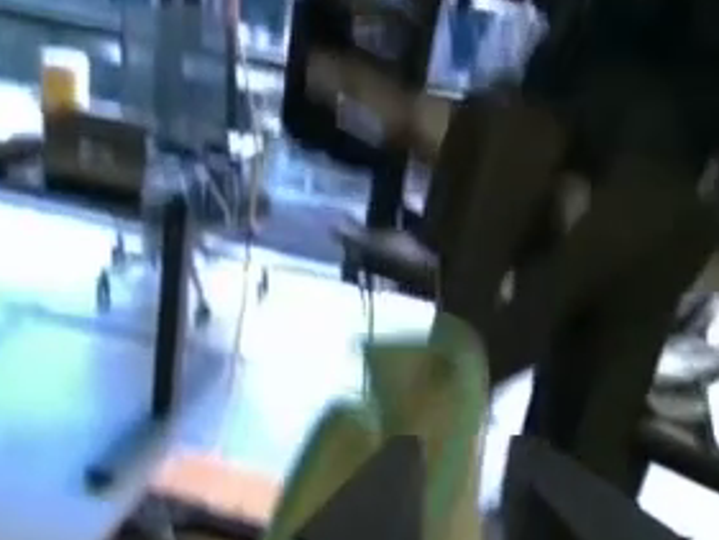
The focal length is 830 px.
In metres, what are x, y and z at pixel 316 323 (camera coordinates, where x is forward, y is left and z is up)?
(3.059, 0.157, -0.202)

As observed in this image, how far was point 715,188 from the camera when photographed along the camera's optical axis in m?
0.201

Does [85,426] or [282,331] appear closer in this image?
[85,426]

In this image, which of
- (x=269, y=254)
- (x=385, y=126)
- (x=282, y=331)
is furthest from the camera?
(x=269, y=254)

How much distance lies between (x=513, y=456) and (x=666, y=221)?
0.119 m

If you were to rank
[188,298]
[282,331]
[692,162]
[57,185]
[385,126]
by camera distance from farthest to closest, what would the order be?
1. [282,331]
2. [188,298]
3. [57,185]
4. [385,126]
5. [692,162]

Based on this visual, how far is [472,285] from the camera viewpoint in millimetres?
195

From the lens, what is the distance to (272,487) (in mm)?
837

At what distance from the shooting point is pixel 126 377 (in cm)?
266.6

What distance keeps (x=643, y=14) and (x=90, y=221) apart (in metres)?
3.823

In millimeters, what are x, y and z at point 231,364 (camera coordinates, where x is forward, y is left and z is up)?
(2689, 412, -310)

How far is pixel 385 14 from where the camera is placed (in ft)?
0.770

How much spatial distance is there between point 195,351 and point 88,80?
38.65 inches

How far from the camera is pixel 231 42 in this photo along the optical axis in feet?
10.315

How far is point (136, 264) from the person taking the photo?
10.474ft

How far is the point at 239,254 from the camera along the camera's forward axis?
130.06 inches

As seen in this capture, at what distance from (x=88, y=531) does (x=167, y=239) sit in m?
0.745

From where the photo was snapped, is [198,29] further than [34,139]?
Yes

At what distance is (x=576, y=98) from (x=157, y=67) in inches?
118.76

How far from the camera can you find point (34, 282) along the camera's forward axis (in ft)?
10.503

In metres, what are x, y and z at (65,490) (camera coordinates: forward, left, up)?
(2.116, 0.753, -0.566)
